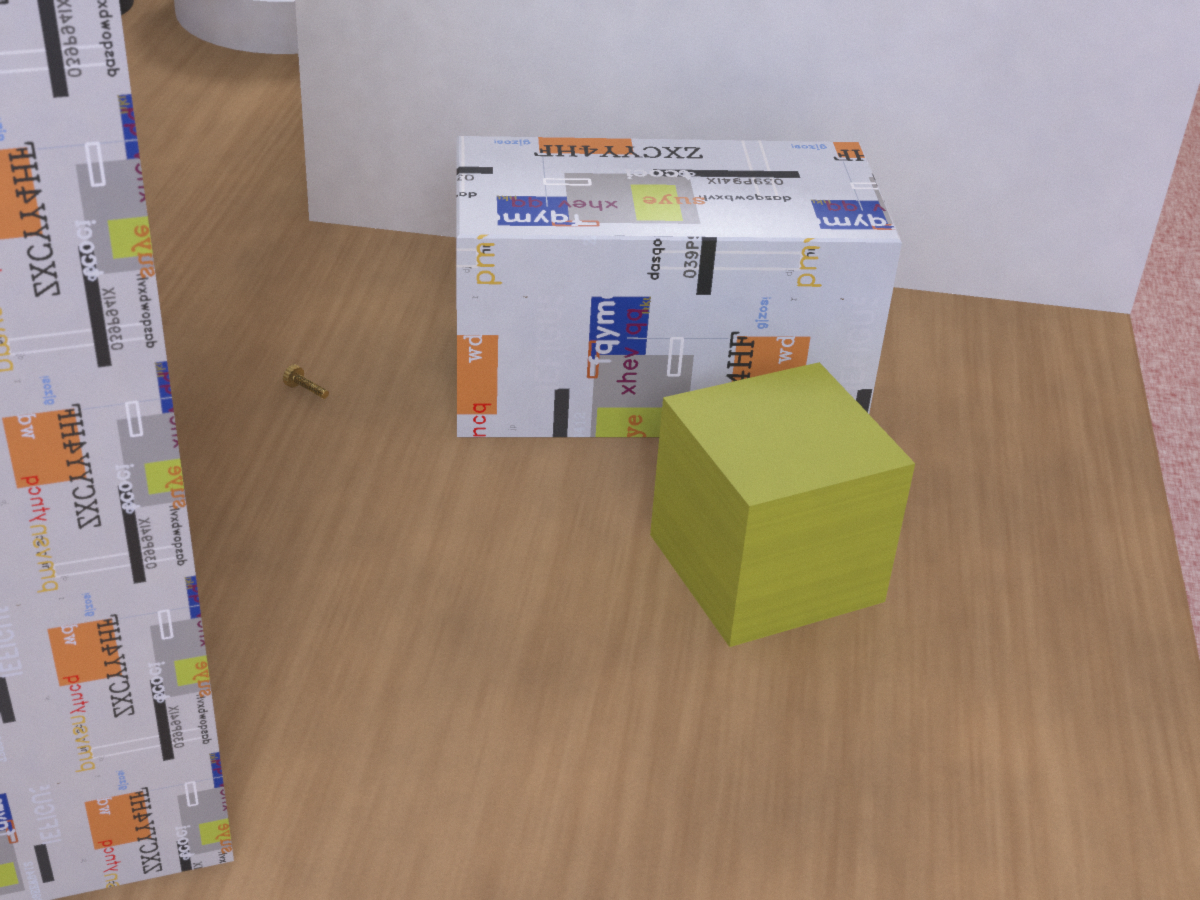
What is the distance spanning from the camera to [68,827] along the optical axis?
0.349 meters

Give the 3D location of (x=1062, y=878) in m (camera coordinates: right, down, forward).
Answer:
(0.108, 0.100, 0.381)

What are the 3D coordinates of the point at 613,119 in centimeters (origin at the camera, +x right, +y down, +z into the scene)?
(0.5, -11.4, 56.1)

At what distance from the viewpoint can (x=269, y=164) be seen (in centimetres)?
63.4

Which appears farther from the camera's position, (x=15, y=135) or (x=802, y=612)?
(x=802, y=612)

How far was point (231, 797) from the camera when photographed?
1.270 feet

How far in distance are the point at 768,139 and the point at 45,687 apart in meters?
0.327

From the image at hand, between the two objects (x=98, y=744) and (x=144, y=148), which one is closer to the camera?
(x=98, y=744)

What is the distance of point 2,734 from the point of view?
0.327 meters

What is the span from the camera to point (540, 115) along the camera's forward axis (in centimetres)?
56.4

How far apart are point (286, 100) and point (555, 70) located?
0.564ft

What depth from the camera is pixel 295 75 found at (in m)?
0.698

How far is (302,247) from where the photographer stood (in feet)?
1.925

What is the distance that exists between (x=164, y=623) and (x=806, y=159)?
0.268 metres

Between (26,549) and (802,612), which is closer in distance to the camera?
(26,549)

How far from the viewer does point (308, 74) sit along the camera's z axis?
56.6 centimetres

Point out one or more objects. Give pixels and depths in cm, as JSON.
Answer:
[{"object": "bolt", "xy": [298, 378], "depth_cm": 51.5}, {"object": "cube", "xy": [778, 501], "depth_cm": 41.0}]

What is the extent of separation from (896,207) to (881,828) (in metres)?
0.252
